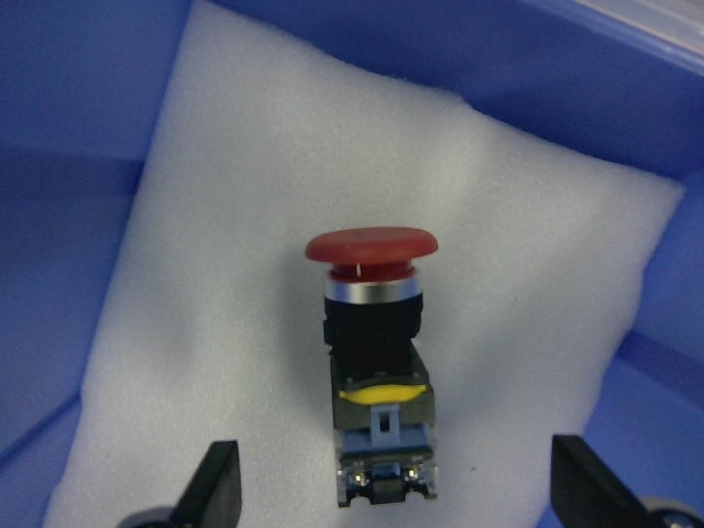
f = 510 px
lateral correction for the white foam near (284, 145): left
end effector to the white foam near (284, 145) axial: 2 cm
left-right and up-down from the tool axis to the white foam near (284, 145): 3 cm left, 9 cm up
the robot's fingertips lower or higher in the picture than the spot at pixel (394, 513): higher
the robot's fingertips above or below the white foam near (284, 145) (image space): below
